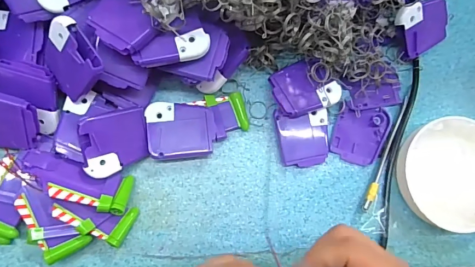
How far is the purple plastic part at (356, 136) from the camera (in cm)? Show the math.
Edges: (331, 134), (387, 134)
Physical span ~ 5.6 cm
Apparent span = 387 - 331 = 56 px
Focal length ~ 350 px
Depth = focal length * physical span / apparent span = 350 * 5.6 / 56 = 35.0 cm
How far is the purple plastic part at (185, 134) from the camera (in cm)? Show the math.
Edges: (146, 130), (216, 130)
Physical span ~ 6.6 cm
Apparent span = 216 - 146 = 70 px
Depth = focal length * physical span / apparent span = 350 * 6.6 / 70 = 33.0 cm
